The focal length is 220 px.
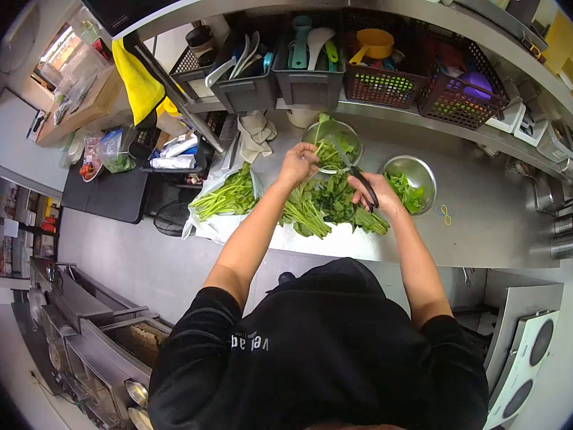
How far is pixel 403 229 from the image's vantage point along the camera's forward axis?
1.266 ft

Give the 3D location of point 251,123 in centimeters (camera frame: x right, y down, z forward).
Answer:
(-12.8, -32.3, 72.2)

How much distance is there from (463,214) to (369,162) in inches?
18.48

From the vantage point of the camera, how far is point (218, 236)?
2.053 ft

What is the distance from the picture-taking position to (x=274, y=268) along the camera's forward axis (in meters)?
1.436

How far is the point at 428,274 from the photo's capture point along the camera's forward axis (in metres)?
0.349

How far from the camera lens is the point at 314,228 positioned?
25.29 inches

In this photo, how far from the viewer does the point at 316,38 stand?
394 mm

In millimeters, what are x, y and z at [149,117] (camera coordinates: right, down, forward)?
(-382, -269, 479)

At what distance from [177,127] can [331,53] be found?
79.5 centimetres

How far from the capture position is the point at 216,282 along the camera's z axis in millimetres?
327

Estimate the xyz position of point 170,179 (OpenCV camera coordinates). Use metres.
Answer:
(-0.633, -0.196, 1.065)

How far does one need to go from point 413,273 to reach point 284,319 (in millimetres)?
268

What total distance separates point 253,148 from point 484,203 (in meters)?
0.967

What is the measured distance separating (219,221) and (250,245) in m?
0.314

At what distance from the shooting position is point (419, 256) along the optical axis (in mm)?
366

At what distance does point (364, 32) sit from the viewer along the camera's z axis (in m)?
0.354

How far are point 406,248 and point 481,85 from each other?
0.403 metres
